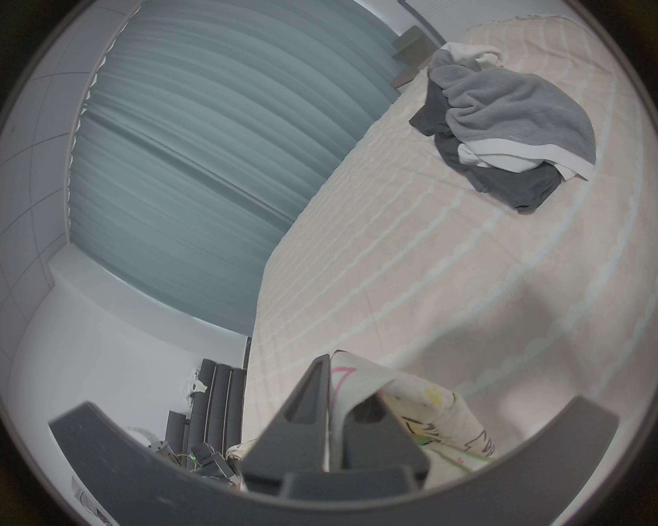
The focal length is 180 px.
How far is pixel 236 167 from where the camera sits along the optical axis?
1074 mm

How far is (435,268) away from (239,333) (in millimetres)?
2494

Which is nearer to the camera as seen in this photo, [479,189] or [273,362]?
[479,189]

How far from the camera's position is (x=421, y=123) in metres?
0.389

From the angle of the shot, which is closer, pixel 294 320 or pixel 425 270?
pixel 425 270

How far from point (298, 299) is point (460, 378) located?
0.491 m

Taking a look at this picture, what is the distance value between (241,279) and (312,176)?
1171 mm

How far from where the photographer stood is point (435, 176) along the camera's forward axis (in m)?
0.308

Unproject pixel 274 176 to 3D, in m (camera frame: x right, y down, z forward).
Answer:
(-0.393, -0.623, 1.169)

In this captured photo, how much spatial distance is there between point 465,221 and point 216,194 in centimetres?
147.0

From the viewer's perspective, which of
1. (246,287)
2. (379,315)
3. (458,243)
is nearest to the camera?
(458,243)

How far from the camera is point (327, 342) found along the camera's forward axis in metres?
0.357

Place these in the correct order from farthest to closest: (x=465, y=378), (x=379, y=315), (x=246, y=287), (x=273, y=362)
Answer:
(x=246, y=287) → (x=273, y=362) → (x=379, y=315) → (x=465, y=378)

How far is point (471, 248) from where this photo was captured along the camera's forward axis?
0.201 m

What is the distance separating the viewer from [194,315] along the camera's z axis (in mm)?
1793

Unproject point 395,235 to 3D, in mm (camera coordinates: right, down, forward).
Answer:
(134, -55, 339)

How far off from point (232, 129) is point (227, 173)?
30.8 centimetres

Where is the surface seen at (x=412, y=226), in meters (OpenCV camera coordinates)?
(0.157, -0.068, 0.310)

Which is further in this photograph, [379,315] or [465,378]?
[379,315]

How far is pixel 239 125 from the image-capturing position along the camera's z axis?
0.919 metres

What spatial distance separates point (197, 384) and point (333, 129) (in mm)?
2574

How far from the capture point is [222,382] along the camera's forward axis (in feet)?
4.977

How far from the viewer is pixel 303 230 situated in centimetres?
87.6
